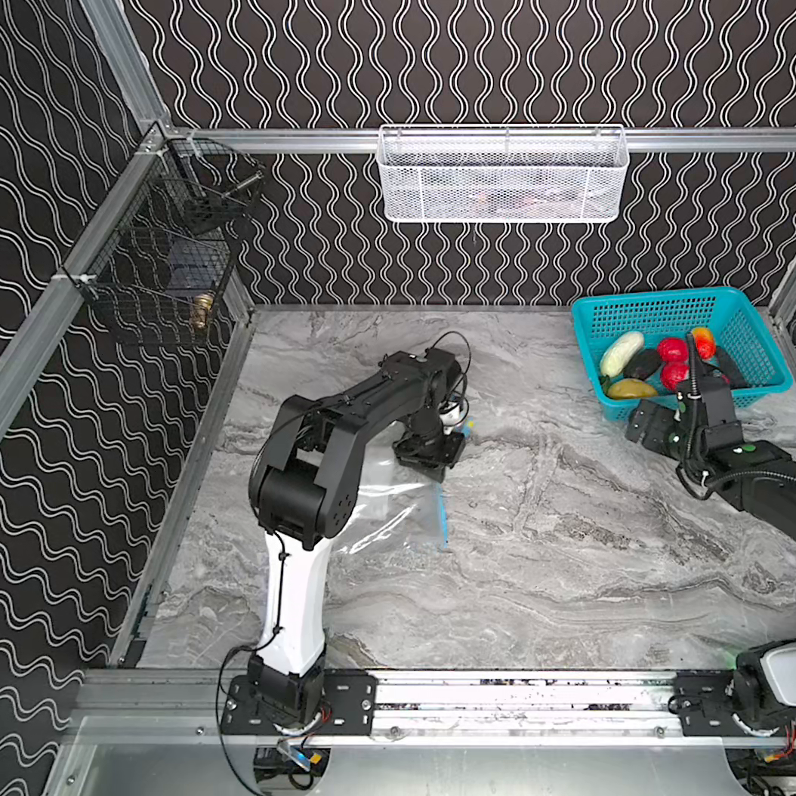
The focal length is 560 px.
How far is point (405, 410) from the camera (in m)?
0.716
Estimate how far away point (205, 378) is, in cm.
112.8
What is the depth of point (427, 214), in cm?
92.5
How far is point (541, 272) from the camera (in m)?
1.207
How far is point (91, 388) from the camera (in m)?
0.795
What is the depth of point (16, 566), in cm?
66.2
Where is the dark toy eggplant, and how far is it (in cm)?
(642, 365), 108.2 cm
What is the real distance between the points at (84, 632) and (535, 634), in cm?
62.8
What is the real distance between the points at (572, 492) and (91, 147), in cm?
89.4
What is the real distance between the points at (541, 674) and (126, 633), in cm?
63.6
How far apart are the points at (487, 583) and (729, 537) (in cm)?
40.0
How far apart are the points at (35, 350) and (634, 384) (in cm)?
89.3
